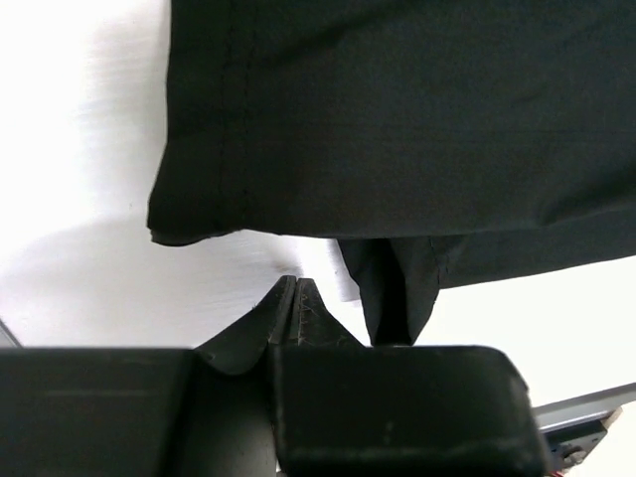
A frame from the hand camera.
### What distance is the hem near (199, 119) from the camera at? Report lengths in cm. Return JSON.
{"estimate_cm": 9.6}

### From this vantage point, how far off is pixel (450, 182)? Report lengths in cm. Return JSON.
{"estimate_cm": 11.5}

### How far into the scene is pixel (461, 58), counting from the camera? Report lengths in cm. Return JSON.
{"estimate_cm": 10.2}

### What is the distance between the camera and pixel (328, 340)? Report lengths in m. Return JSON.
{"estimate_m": 0.085}

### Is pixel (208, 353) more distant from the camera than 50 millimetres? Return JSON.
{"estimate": true}

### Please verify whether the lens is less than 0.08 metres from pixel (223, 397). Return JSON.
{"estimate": true}

